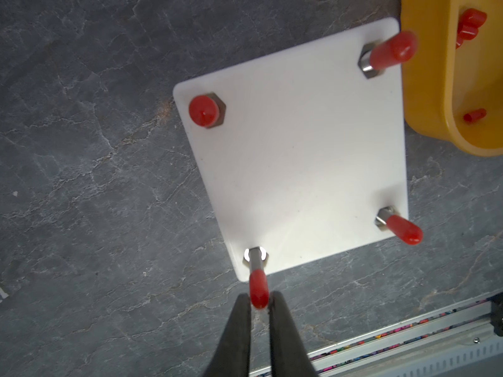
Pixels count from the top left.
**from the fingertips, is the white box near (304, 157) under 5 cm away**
No

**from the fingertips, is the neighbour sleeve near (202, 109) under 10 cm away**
Yes

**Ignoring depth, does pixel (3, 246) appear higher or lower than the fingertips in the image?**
Higher

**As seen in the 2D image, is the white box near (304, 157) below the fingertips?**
No

